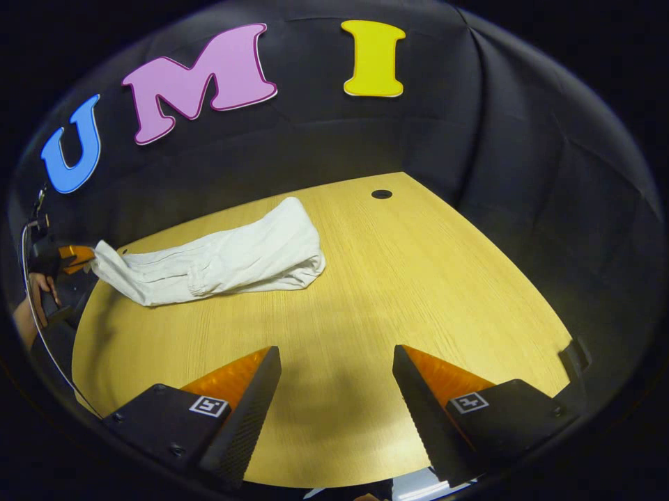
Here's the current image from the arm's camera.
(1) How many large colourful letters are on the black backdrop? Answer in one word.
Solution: Three
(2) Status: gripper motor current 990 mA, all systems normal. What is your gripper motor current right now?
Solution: My gripper motor current is 990 mA.
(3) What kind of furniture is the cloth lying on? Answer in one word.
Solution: Table
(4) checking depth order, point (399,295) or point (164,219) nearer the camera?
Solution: Point (399,295)
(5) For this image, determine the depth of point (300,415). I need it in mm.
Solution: 198 millimeters
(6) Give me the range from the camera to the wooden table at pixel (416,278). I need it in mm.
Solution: 351 millimeters
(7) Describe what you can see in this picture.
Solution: A folded white cloth lies on a light wooden table in front of a black backdrop with colourful letters, with a hand-held gripper touching the cloth at the left and my own two gripper fingers in the foreground.
